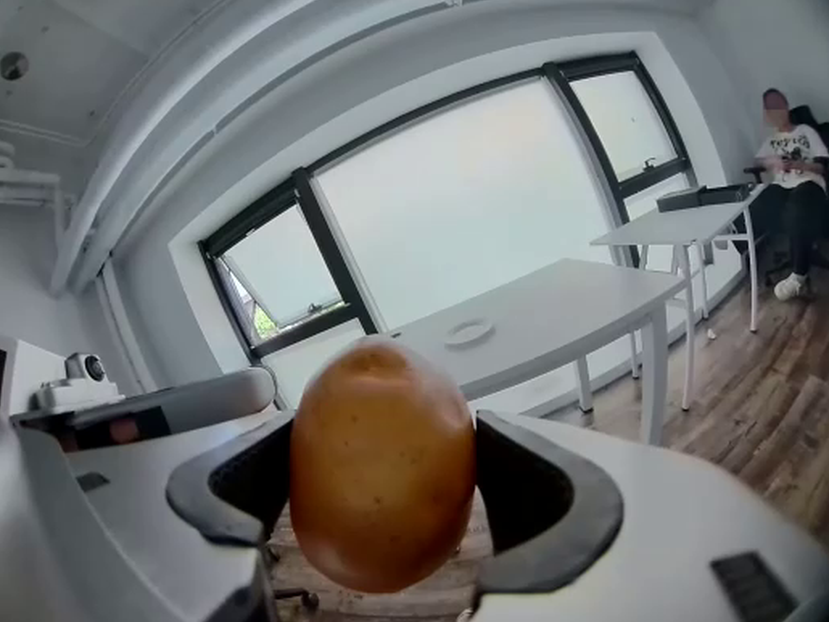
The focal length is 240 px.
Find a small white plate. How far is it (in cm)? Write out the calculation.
Location: (470, 331)
Edge pixels: (445, 344), (490, 322)
Size in pixels = √((490 - 445)² + (344 - 322)²) = 50 px
Physical size ≈ 14.5 cm
Depth = focal length · physical size / size in pixels = 240 · 14.5 / 50 = 69.6 cm
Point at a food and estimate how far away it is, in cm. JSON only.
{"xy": [382, 437], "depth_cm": 7.0}
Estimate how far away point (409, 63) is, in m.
0.889
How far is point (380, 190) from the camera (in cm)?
132.7
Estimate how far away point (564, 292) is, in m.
0.602
